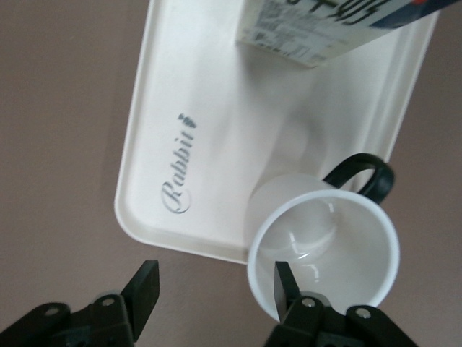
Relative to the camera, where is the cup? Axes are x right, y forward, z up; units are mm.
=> (94, 259, -55)
